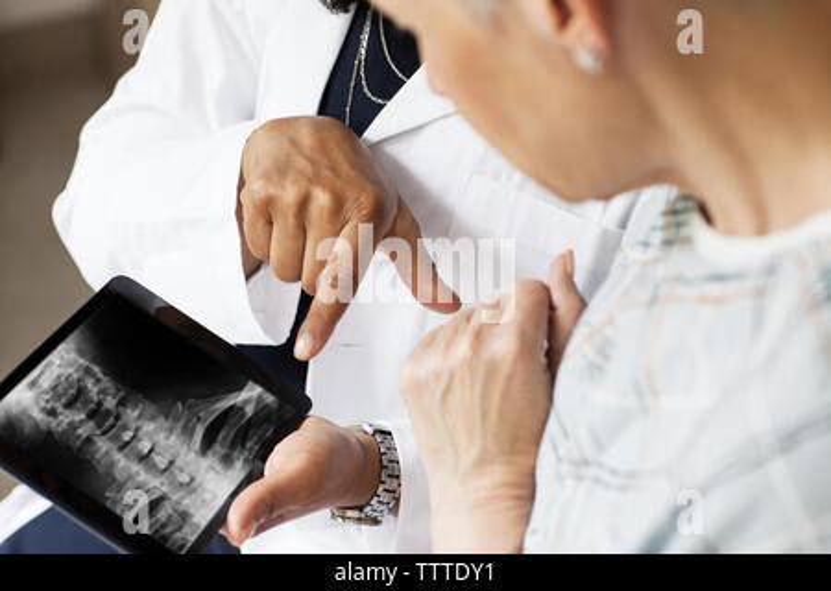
Would a ruler show the wristwatch as wider than 80 mm? Return a boolean.
=> false
the depth at the wristwatch, in millimeters? Tell me briefly.
=> Around 858 mm.
